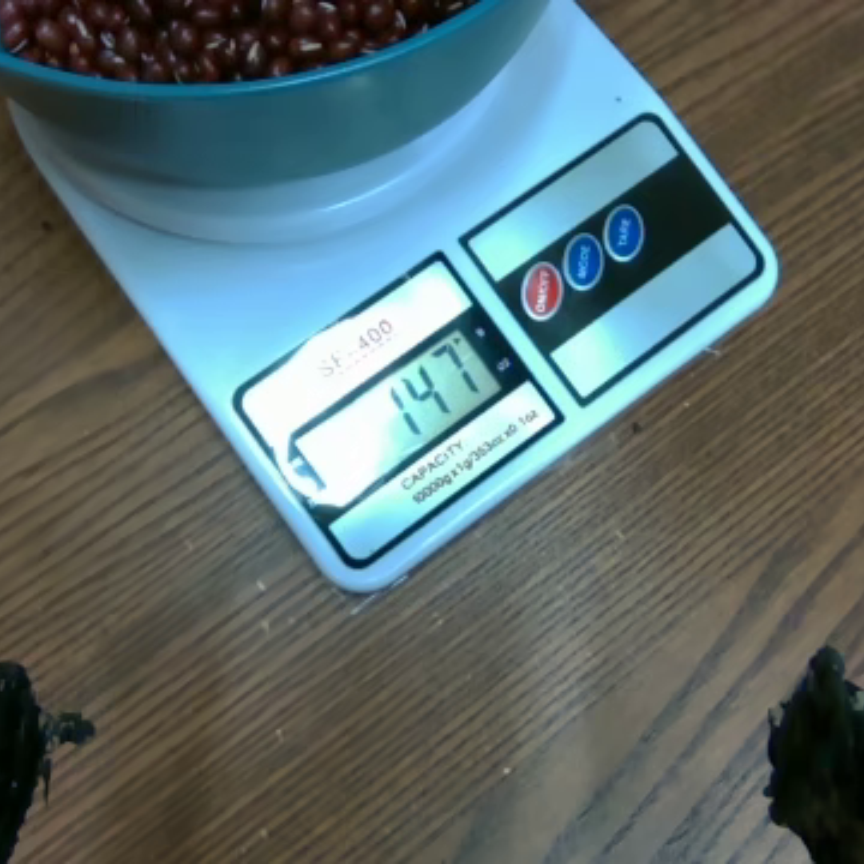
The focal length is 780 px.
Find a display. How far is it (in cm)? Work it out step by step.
Location: (426, 397)
Opposite edges: (316, 473), (479, 355)
Span in pixels = √((479 - 316)² + (473 - 355)²) = 201 px
True span ≈ 5.2 cm
Distance from the camera = focal length · true span / span in pixels = 780 · 5.2 / 201 = 20.2 cm
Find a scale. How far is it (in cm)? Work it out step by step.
Location: (418, 310)
Opposite edges: (178, 364), (616, 48)
Span in pixels = √((616 - 178)² + (364 - 48)²) = 540 px
True span ≈ 15.0 cm
Distance from the camera = focal length · true span / span in pixels = 780 · 15.0 / 540 = 21.7 cm
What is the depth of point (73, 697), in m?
0.202
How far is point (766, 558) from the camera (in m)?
0.214
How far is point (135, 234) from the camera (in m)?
0.207
